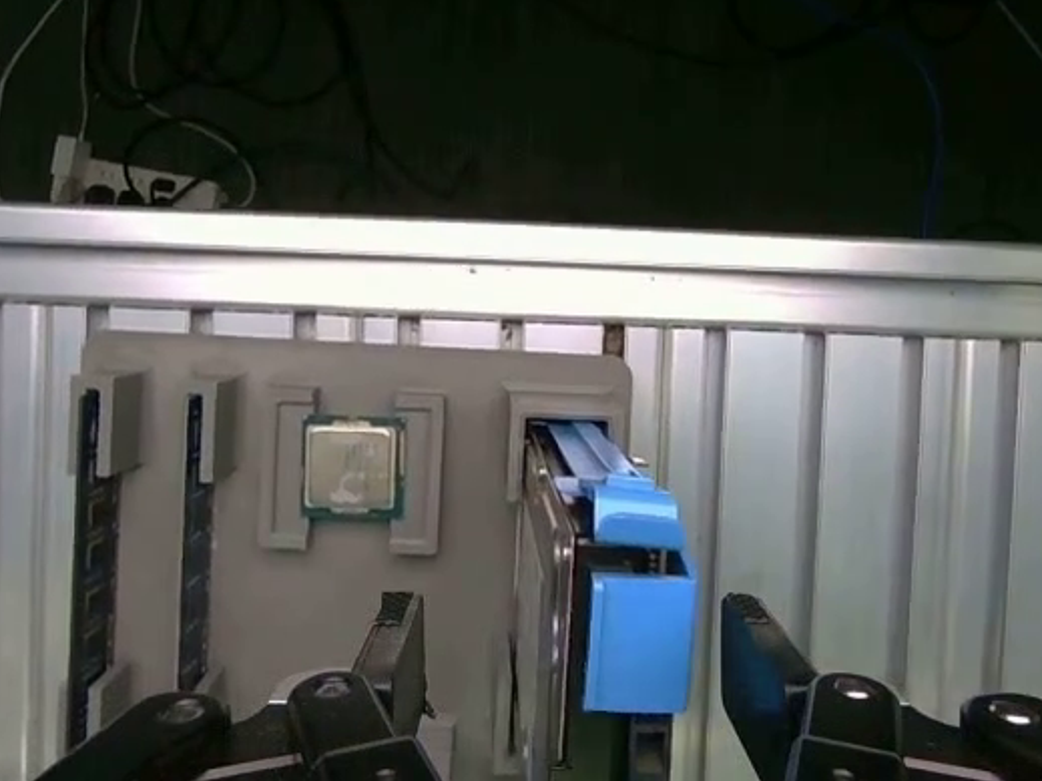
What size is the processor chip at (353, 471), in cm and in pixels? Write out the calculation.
Actual span ≈ 3.6 cm
Edges: (353, 418), (353, 516)
Apparent span = 516 - 418 = 98 px
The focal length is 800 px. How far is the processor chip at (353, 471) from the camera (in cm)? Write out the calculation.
Depth = focal length * actual span / apparent span = 800 * 3.6 / 98 = 29.4 cm
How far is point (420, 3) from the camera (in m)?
1.130
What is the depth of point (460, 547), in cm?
30.0
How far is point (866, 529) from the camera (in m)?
0.315
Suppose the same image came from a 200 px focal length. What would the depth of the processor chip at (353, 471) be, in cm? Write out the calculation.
Depth = focal length * actual span / apparent span = 200 * 3.6 / 98 = 7.3 cm
